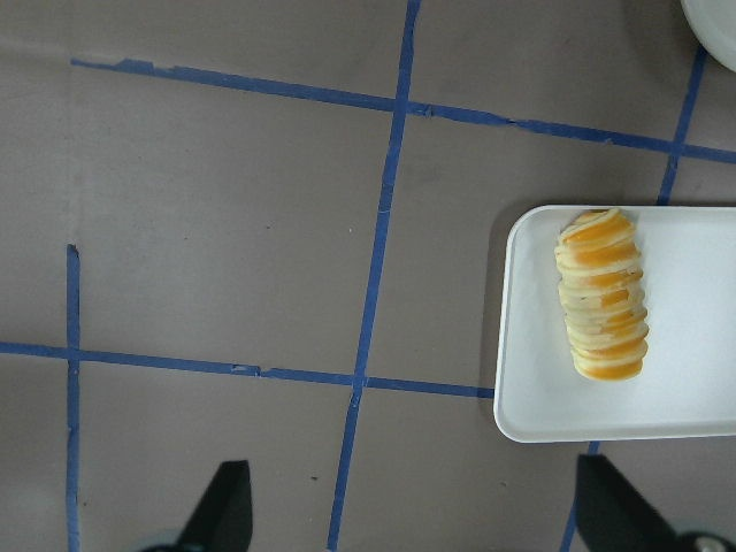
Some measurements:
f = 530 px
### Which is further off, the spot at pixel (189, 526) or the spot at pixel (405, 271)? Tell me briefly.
Farther: the spot at pixel (405, 271)

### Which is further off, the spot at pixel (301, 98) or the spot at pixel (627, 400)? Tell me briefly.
Farther: the spot at pixel (627, 400)

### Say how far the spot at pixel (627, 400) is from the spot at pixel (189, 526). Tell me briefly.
Close to 48.2 centimeters.

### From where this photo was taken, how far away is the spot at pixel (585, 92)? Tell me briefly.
Somewhere near 42.8 centimeters.

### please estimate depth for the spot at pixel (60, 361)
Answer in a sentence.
The depth is 45.2 centimeters.

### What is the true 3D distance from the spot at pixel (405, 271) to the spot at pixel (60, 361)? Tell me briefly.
Around 30.2 centimeters.

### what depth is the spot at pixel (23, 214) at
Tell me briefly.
42.0 centimeters.

